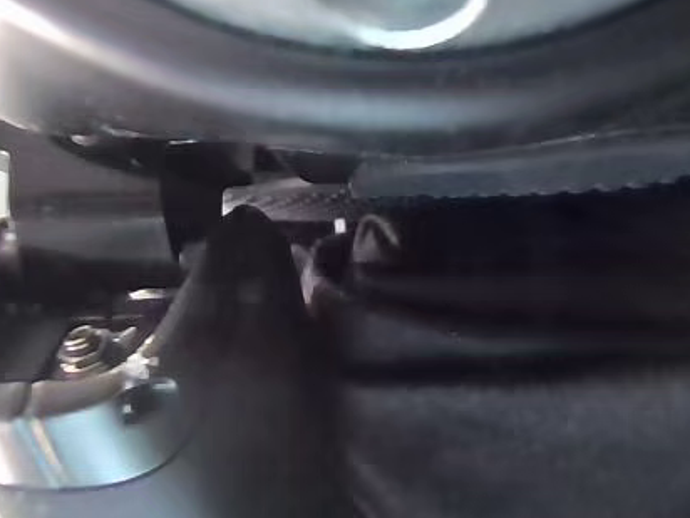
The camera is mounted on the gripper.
Are the camera and pixel (x=578, y=143) separated by more than 4.5 inches? Return a boolean. -> false
Distance from pixel (x=518, y=416) to pixel (x=578, y=143)? -> Around 1.6 inches.
At what distance from the camera does pixel (x=382, y=398) appear? -> I'd say 3.2 inches.
Work out how far pixel (x=474, y=446) is from the camera's viewpoint. -> That's 3.0 inches.
